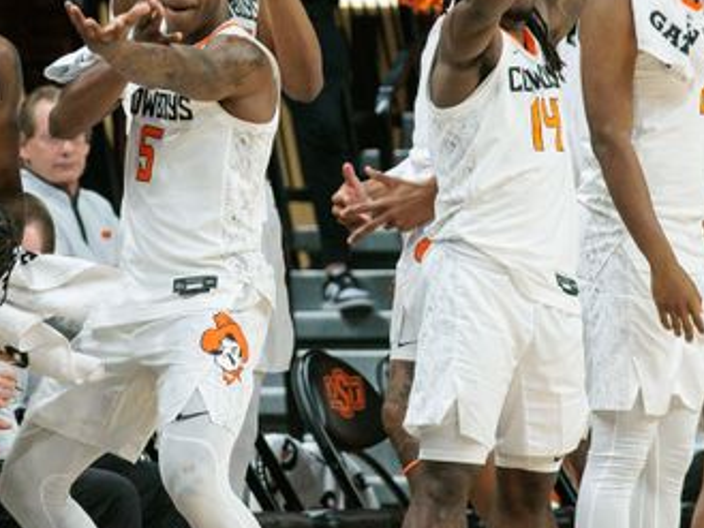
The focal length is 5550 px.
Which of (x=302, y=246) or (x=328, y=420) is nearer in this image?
(x=328, y=420)

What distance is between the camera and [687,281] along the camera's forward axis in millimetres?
14203

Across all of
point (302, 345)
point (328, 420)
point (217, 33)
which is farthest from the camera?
point (302, 345)

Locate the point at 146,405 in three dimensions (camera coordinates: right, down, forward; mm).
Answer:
(-514, 354, 13906)

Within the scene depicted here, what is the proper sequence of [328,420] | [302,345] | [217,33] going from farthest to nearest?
1. [302,345]
2. [328,420]
3. [217,33]

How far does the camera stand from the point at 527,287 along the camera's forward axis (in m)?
14.0

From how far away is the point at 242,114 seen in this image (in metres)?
13.7

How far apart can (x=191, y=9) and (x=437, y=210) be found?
101 centimetres

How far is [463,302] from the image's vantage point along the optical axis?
13.9m

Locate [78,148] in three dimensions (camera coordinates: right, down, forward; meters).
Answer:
(-0.89, -0.37, 17.96)

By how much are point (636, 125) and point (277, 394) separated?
6932 mm

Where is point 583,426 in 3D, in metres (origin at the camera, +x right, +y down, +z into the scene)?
(0.59, 0.42, 14.25)

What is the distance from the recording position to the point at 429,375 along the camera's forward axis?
546 inches

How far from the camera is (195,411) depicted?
13.3 metres

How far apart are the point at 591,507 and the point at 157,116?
1654 millimetres

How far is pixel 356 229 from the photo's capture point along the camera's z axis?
1490 centimetres

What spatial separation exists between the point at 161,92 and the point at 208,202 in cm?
30

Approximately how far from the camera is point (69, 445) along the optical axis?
13.9m

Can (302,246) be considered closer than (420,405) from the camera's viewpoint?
No

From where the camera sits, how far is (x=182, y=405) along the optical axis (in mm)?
13327

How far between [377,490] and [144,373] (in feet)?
20.9

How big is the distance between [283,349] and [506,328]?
2.24m

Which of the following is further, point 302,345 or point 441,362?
point 302,345
